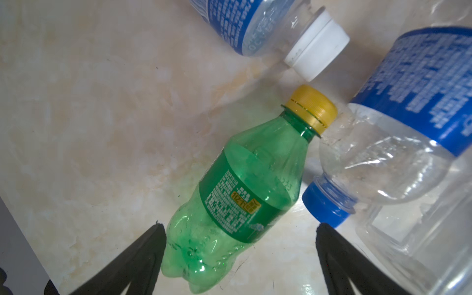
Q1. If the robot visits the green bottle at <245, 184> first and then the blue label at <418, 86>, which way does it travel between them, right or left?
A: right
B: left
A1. A

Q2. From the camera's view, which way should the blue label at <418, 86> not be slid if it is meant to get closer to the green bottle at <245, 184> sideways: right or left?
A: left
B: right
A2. B

